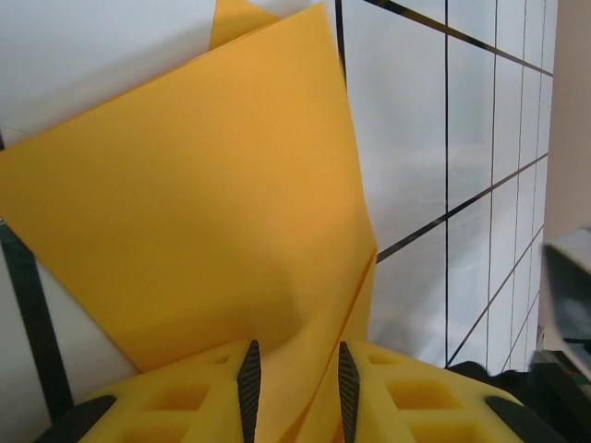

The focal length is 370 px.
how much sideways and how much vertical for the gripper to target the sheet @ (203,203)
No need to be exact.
Left by 2 cm, then up by 4 cm.
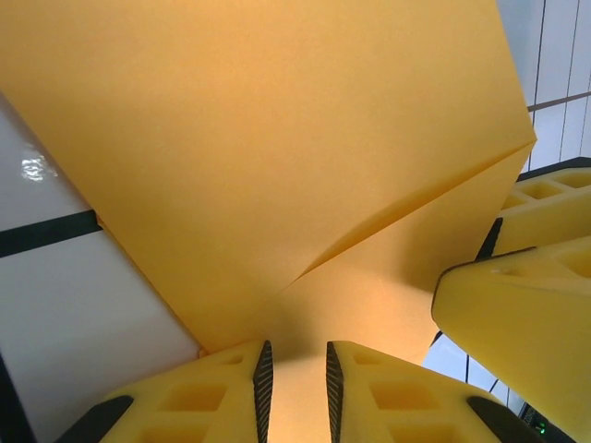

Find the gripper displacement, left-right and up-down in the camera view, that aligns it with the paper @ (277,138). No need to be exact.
Left by 0 cm, then up by 6 cm.
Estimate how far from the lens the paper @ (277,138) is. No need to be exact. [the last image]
7 cm.
